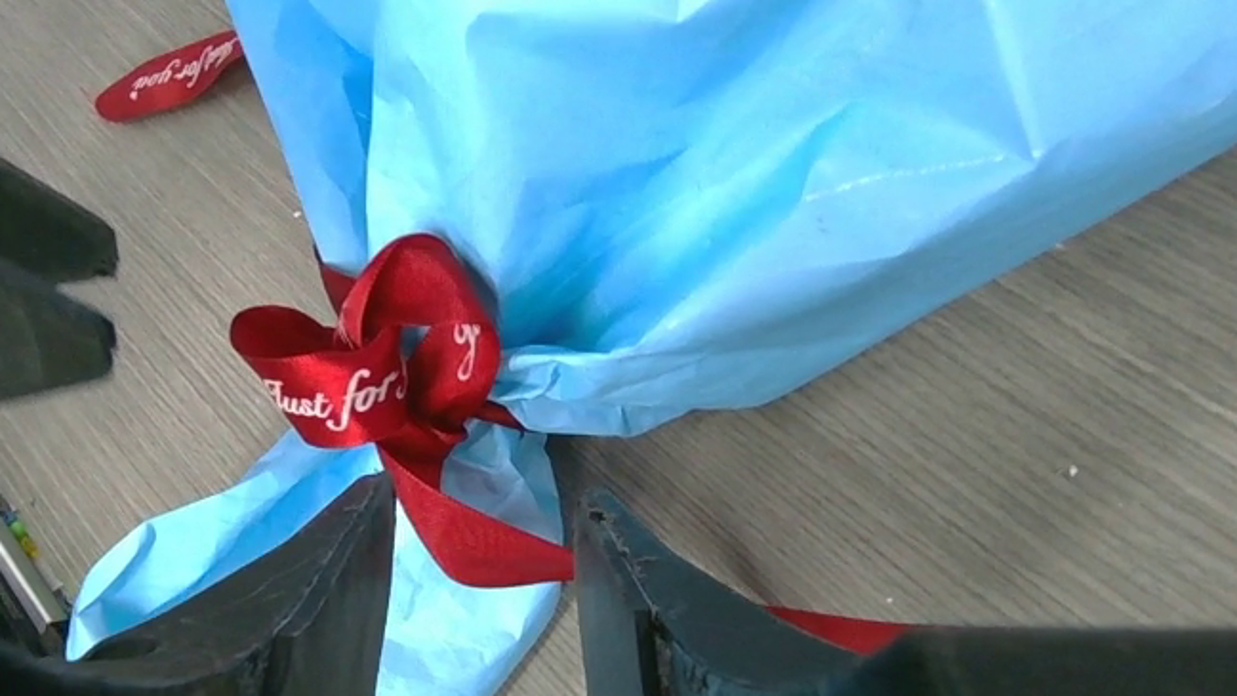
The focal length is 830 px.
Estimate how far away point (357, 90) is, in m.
0.22
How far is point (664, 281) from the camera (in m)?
0.18
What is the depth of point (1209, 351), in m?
0.18
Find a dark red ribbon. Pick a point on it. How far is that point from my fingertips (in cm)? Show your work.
Where the fingertips would meet: pixel (479, 500), depth: about 14.9 cm
Dark red ribbon: pixel (359, 393), depth: about 19.3 cm
Forward = object depth - fingertip depth = 19.3 - 14.9 = 4.4 cm
Right of the fingertips: about -2.9 cm
Down from the fingertips: about -2.0 cm
Straight-line distance = sqrt(forward^2 + right^2 + down^2) = sqrt(4.4^2 + (-2.9)^2 + (-2.0)^2) = 5.6 cm
